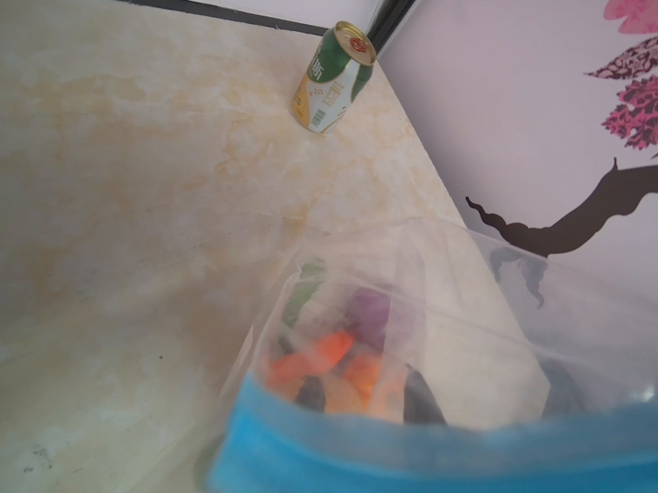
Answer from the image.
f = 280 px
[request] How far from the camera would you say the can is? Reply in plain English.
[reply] Maybe 30.4 cm.
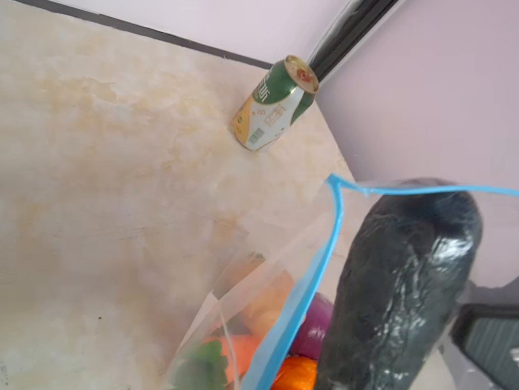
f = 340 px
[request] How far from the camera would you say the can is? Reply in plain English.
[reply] Maybe 41.0 cm.
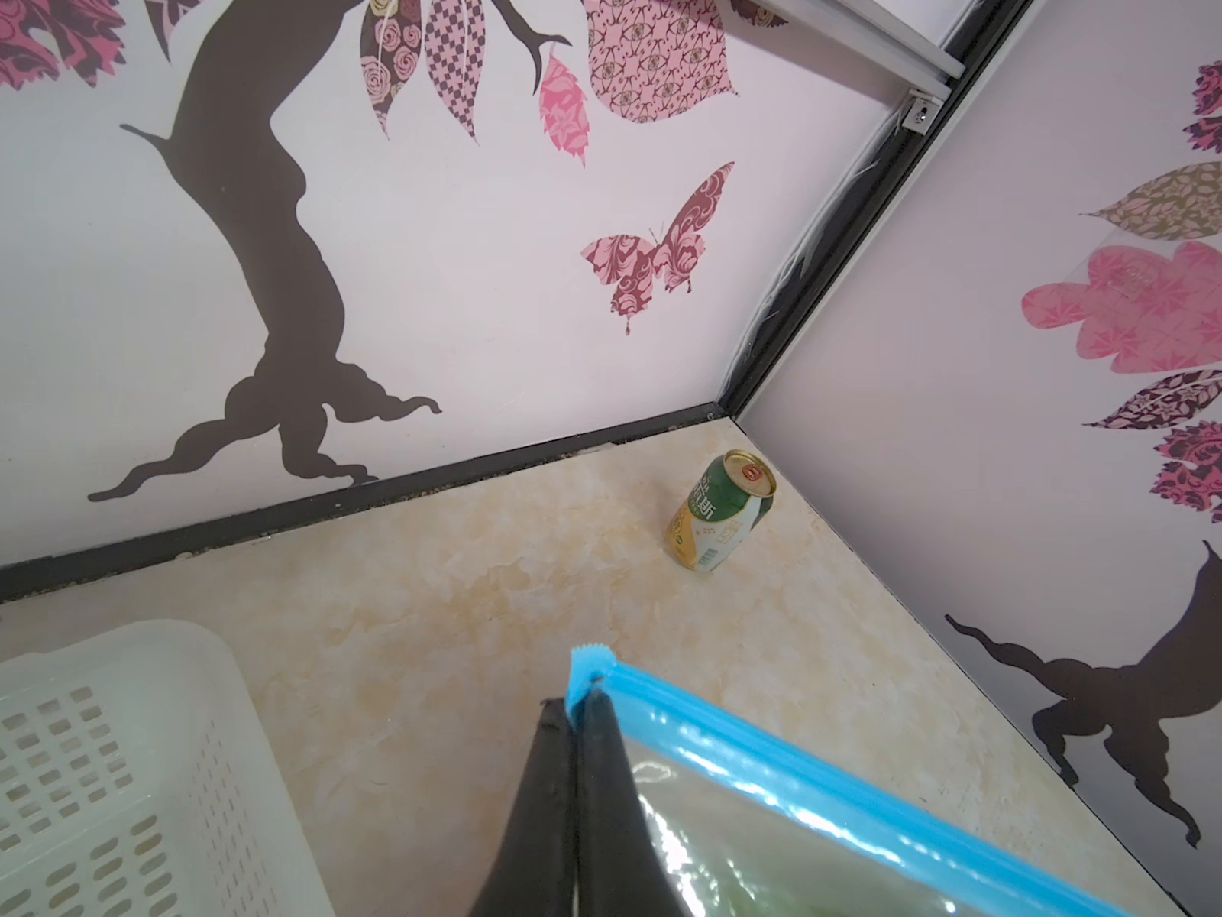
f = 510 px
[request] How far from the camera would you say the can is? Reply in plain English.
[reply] Maybe 46.1 cm.
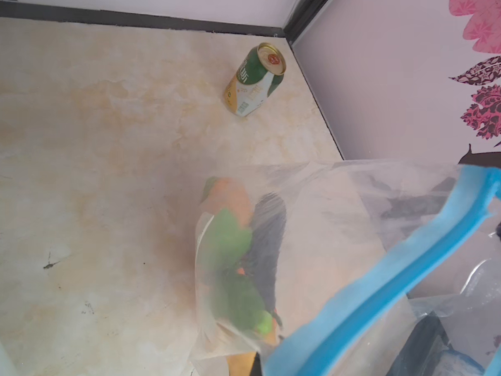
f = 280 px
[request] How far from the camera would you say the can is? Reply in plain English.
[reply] Maybe 43.0 cm.
